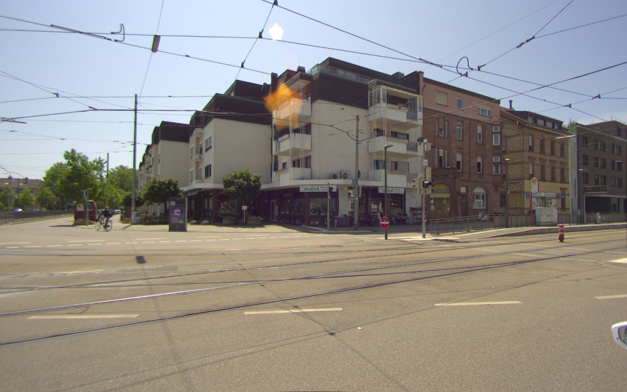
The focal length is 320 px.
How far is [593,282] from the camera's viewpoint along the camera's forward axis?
239 inches

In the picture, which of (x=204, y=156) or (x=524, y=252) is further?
(x=204, y=156)

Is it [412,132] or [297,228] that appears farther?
[412,132]

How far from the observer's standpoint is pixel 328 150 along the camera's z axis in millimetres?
26916

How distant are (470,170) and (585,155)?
3208 cm

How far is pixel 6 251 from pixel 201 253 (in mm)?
6626

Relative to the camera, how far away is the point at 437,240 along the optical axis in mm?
14550

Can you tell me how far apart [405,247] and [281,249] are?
15.4ft

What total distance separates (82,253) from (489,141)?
136ft

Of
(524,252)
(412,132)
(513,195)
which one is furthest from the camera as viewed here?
(513,195)

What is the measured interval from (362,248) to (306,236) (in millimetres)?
5578

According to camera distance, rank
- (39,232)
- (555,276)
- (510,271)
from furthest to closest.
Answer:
(39,232)
(510,271)
(555,276)

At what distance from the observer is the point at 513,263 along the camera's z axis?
891 cm

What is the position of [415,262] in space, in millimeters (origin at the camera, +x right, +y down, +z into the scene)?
(2774, 1698, 8929)

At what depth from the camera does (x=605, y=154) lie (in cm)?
5829

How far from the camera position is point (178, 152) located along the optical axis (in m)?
43.1

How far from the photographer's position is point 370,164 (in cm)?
2921

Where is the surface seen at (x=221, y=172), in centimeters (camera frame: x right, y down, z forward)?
(-940, -245, 3219)

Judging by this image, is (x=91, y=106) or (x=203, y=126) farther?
(x=203, y=126)

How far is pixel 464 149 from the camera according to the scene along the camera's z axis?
120ft

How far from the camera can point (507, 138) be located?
4465cm

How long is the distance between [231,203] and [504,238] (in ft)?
82.1

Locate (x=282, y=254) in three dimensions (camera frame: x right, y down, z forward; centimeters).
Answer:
(-101, 166, 989)
